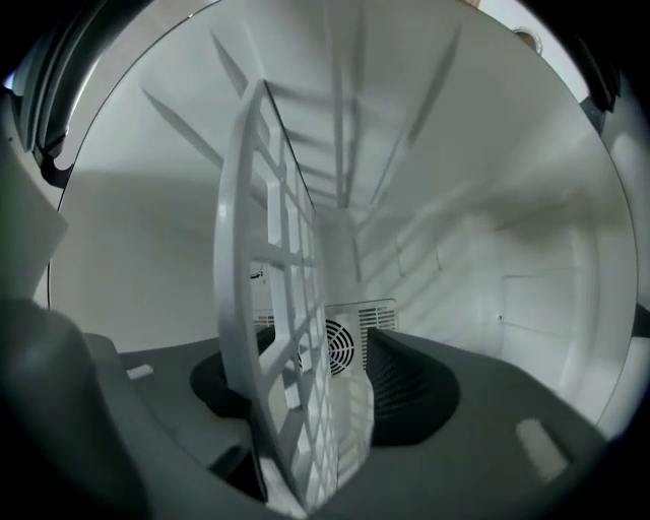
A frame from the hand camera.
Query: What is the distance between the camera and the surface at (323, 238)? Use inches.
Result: 8.1 inches
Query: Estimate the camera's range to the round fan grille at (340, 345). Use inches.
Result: 7.2 inches
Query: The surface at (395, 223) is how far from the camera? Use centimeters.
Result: 19.9 centimeters
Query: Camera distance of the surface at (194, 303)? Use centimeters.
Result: 14.8 centimeters
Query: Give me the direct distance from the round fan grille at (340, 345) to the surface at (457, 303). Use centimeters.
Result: 18.2 centimeters
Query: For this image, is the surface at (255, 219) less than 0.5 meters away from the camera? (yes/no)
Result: Yes
